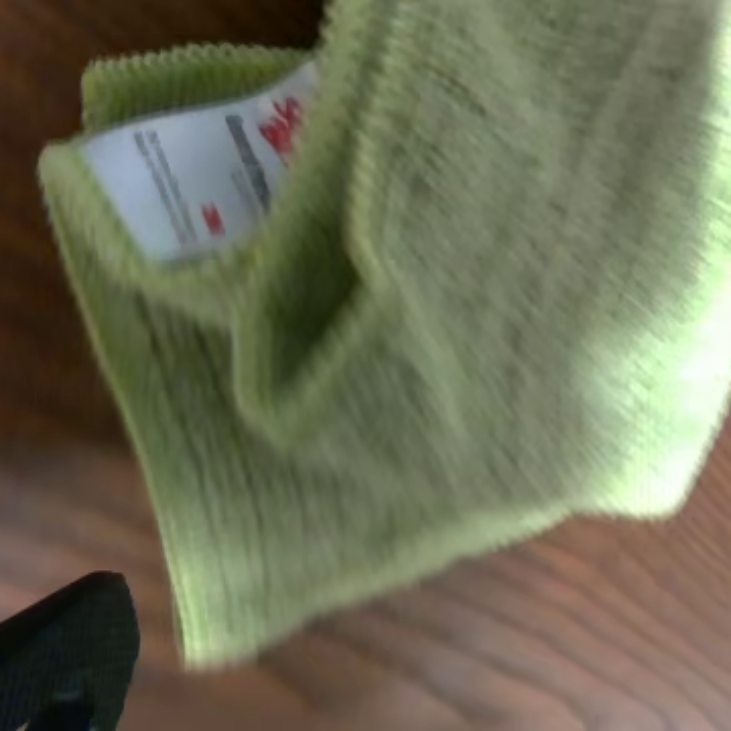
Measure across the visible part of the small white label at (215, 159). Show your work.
Actual span ≈ 2.1 cm
Edges: (198, 108), (242, 238)
Span in the image = √((242 - 198)² + (238 - 108)²) = 137 px
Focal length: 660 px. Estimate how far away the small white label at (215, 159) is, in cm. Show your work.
Distance = focal length × actual span / span in the image = 660 × 2.1 / 137 = 10.1 cm
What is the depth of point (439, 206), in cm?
10.1
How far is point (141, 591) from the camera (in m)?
0.138
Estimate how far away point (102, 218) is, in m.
0.091
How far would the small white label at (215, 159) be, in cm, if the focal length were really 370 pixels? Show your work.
Distance = focal length × actual span / span in the image = 370 × 2.1 / 137 = 5.7 cm
